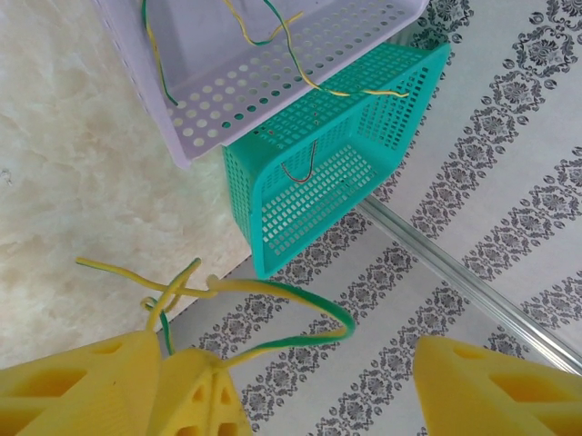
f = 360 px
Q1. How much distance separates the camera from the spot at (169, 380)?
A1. Estimated at 125mm.

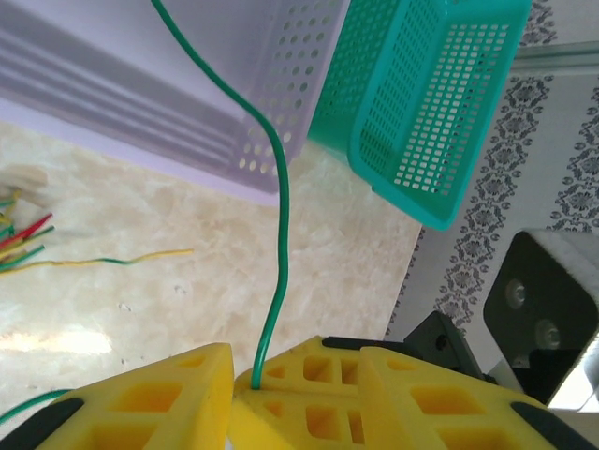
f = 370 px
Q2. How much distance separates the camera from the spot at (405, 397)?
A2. Estimated at 66mm.

